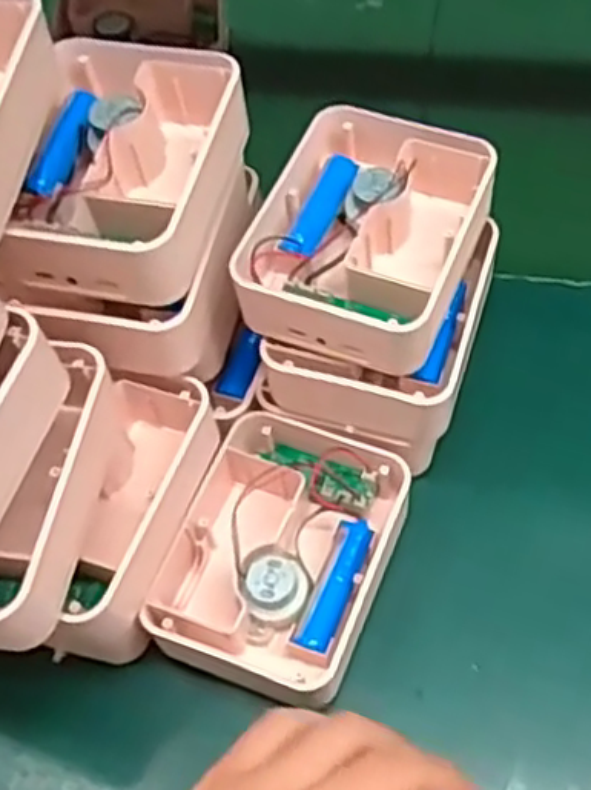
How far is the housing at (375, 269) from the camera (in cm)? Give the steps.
Edges: (413, 121), (315, 352)
Real span ≈ 12.5 cm
Apparent span = √((413 − 315)² + (352 − 121)²) = 251 px
Focal length ≈ 920 px
Distance from the camera = focal length × real span ÷ apparent span = 920 × 12.5 ÷ 251 = 45.8 cm
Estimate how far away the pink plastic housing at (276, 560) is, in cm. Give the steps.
Edges: (325, 430), (225, 681)
Real span ≈ 13.5 cm
Apparent span = √((325 − 225)² + (681 − 430)²) = 270 px
Distance from the camera = focal length × real span ÷ apparent span = 920 × 13.5 ÷ 270 = 46.0 cm
